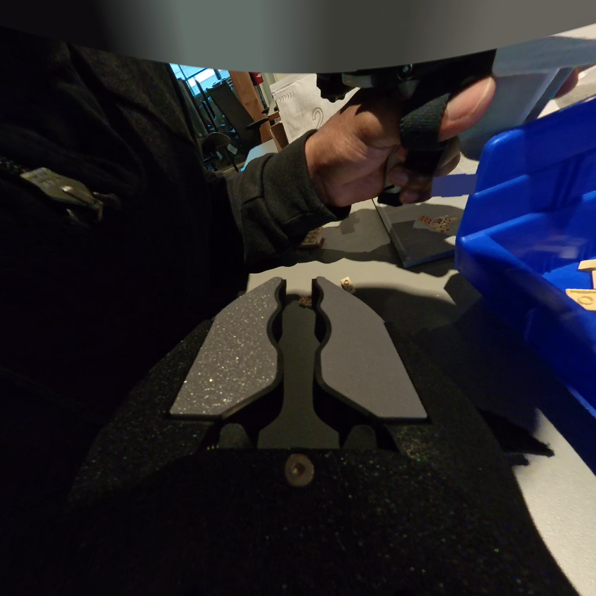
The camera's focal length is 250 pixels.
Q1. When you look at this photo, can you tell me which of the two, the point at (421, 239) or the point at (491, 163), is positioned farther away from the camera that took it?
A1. The point at (421, 239)

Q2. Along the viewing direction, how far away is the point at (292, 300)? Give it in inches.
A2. 10.0 inches

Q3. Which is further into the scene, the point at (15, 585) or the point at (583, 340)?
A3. The point at (15, 585)

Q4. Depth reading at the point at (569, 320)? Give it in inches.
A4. 4.1 inches

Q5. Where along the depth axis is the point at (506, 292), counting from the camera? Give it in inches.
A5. 5.1 inches

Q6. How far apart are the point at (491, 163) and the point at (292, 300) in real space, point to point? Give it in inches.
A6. 7.0 inches

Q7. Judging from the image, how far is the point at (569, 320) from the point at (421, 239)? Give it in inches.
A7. 6.0 inches

